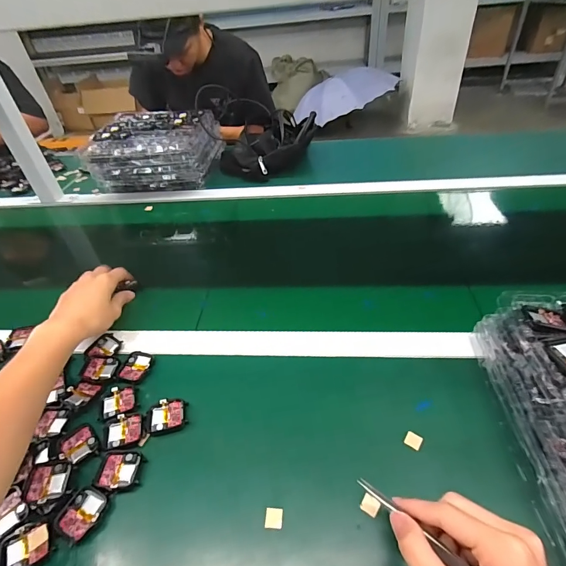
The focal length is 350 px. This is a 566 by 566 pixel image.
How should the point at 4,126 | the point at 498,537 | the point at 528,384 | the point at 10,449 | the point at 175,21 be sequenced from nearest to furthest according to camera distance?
the point at 498,537, the point at 10,449, the point at 528,384, the point at 4,126, the point at 175,21

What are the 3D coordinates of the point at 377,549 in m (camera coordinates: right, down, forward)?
(0.083, 0.234, 0.310)

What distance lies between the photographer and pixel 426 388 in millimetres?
406

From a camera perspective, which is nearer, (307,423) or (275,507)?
(275,507)

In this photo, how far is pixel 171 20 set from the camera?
882 millimetres

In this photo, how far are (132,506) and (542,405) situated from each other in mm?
411

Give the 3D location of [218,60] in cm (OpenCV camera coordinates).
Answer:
(-20.7, -71.4, 113.0)

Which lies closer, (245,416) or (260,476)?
(260,476)

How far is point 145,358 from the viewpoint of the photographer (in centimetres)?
47.6

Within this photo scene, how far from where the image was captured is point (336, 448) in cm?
37.8

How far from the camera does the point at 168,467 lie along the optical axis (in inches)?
14.79

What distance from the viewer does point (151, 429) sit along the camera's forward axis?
40.1 cm

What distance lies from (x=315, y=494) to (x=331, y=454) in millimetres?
42

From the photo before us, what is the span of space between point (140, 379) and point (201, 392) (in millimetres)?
87

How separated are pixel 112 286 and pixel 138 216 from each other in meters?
0.459

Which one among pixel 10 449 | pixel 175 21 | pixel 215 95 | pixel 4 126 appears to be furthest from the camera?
pixel 215 95

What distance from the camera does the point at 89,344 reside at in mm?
497

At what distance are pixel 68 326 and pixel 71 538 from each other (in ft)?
0.728

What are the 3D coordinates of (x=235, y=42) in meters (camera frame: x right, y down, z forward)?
(-0.150, -0.755, 1.107)

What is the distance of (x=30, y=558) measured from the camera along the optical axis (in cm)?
31.9

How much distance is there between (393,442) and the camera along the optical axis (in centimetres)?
37.5

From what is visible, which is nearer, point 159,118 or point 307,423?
point 307,423

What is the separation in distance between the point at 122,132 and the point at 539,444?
961mm
